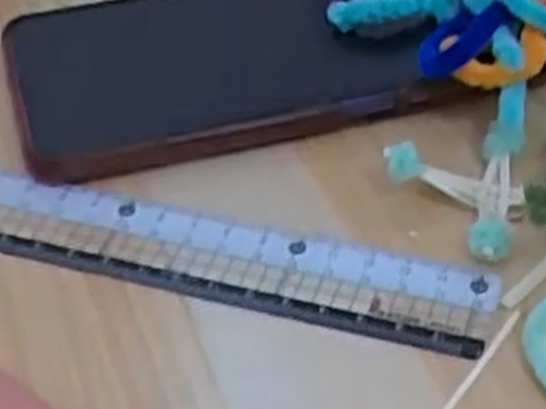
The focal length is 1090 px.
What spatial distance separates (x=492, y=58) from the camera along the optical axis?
31.1cm

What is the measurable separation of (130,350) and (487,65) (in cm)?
12.8

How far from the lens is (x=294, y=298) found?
279mm

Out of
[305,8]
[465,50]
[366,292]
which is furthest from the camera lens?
[305,8]

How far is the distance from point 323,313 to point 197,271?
37mm

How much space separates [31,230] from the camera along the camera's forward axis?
0.987 ft

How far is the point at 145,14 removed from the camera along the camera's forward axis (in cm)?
38.0

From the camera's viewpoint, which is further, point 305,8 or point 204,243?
point 305,8

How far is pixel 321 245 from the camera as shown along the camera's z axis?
11.43 inches

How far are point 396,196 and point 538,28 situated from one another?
2.64 inches

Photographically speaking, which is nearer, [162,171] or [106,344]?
[106,344]

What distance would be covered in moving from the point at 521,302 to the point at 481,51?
3.09 inches

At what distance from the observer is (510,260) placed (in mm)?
282

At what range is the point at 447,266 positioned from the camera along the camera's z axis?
0.282 meters

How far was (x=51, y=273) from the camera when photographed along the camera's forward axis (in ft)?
0.967

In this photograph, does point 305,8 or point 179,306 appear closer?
point 179,306

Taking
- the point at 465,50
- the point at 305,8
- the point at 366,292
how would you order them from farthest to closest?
the point at 305,8
the point at 465,50
the point at 366,292

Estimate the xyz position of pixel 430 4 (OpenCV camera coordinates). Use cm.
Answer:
(5.0, -6.3, 34.5)

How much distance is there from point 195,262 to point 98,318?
3.0 cm

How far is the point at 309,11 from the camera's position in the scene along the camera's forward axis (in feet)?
1.298

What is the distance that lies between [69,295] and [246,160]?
6.8cm

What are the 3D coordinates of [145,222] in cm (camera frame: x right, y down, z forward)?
(-3.5, 0.5, 30.2)

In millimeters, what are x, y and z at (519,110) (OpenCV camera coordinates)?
(71, -27, 310)
